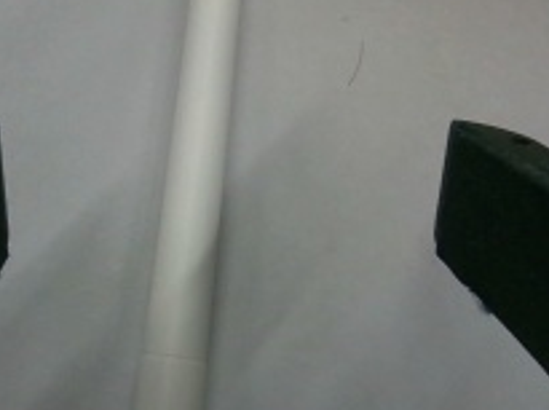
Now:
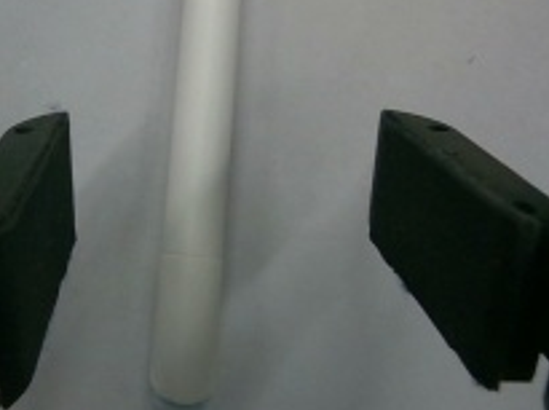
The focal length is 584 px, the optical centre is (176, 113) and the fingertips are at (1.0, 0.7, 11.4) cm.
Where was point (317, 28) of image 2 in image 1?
[306, 135]
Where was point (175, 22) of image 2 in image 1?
[166, 125]
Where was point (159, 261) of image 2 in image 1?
[138, 363]
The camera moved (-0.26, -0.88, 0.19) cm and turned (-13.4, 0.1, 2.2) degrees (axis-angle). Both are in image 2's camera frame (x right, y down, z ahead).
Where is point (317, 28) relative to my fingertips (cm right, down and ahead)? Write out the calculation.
In image 1: (306, 135)
Lens distortion: small
Corrected for the turn = (306, 135) rotated by (13.4, -0.1, -2.2) degrees = (306, -8)
Shift in y = -8 - 28 = -36 px
Pixels from centre = -8 - 113 = -121 px
Depth = (focal length * move down - pixels from centre * move ahead) / shift = (584 * (-0.88) - (-121) * 0.19) / (-36) = (-513.92 - (-22.99)) / (-36) = -490.93 / (-36) = 13.6 cm
Right of the camera = (x - centre x) * depth / focal length = (317 - 176) * 13.6 / 584 = 3.3 cm
Down from the camera = (y - centre y) * depth / focal length = (28 - 113) * 13.6 / 584 = -2.0 cm
Offset = (right, down, depth) - fingertips = (3.3, -2.0, 13.6) - (1.0, 0.7, 11.4) = (2.3, -2.7, 2.2) cm
Between the fingers? no
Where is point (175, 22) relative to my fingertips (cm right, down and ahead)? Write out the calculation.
In image 1: (166, 125)
Lens distortion: small
Corrected for the turn = (166, 125) rotated by (13.4, -0.1, -2.2) degrees = (163, -13)
Shift in y = -13 - 22 = -35 px
Pixels from centre = -13 - 113 = -126 px
Depth = (focal length * move down - pixels from centre * move ahead) / shift = (584 * (-0.88) - (-126) * 0.19) / (-35) = (-513.92 - (-23.94)) / (-35) = -489.98 / (-35) = 14.0 cm
Right of the camera = (x - centre x) * depth / focal length = (175 - 176) * 14.0 / 584 = 0.0 cm
Down from the camera = (y - centre y) * depth / focal length = (22 - 113) * 14.0 / 584 = -2.2 cm
Offset = (right, down, depth) - fingertips = (0.0, -2.2, 14.0) - (1.0, 0.7, 11.4) = (-1.0, -2.9, 2.6) cm
Between the fingers? no
